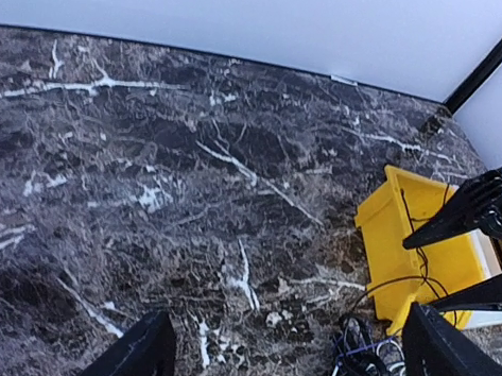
[request] Is the yellow bin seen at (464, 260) less than 24 inches from the gripper's fingertips?
[reply] yes
